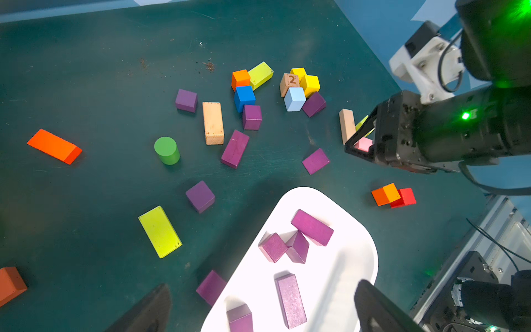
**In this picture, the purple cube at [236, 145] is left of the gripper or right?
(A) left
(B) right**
(A)

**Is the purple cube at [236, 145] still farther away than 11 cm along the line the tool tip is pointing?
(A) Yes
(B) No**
(A)

